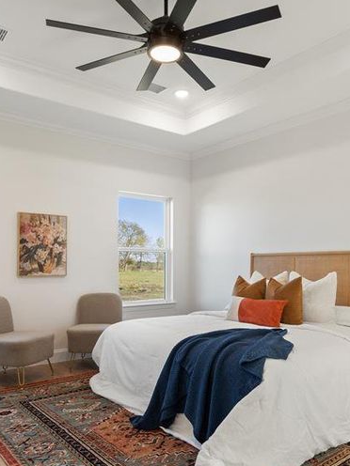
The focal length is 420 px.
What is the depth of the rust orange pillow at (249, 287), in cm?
424.2
